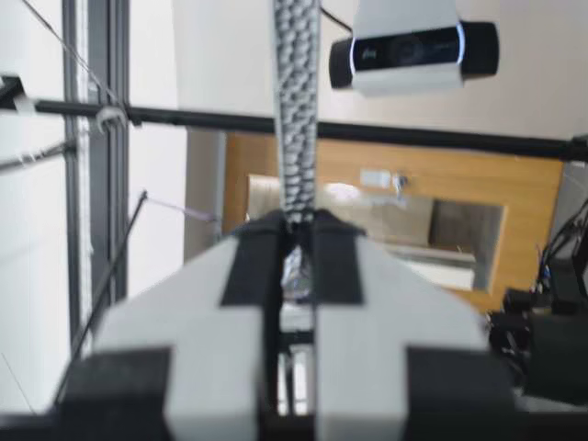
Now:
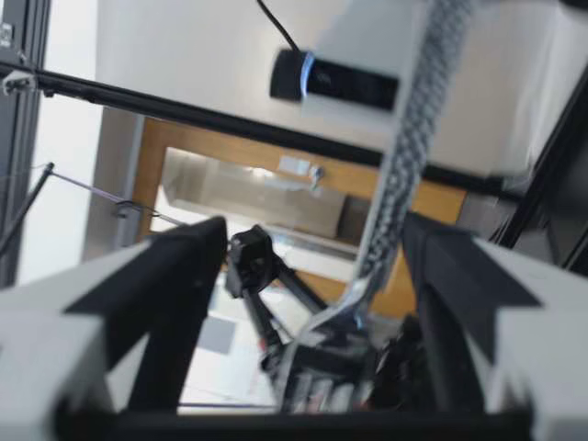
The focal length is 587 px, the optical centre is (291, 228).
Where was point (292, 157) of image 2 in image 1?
[373, 170]
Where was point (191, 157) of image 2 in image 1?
[273, 187]
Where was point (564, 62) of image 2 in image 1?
out of view
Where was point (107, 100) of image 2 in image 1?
[190, 122]
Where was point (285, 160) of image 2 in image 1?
[366, 174]
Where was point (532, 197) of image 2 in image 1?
out of view
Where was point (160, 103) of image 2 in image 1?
[237, 117]
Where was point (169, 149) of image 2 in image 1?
[252, 178]
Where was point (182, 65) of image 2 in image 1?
[254, 79]
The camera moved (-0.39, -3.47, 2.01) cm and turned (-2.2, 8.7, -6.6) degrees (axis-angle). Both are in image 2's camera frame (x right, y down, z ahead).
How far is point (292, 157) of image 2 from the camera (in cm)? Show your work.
In image 1: (373, 170)
Lens distortion: small
With the camera's turn undone = (373, 170) rotated by (2.2, -8.7, 6.6) degrees = (291, 153)
Shift in y = 153 - 157 = -4 px, too small to triangulate
Estimated depth ~ 415.1 cm
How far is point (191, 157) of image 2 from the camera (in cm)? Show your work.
In image 1: (273, 187)
Lens distortion: small
With the camera's turn undone = (273, 187) rotated by (2.2, -8.7, 6.6) degrees = (189, 156)
Shift in x = 189 - 191 = -2 px, too small to triangulate
Estimated depth ~ 429.8 cm
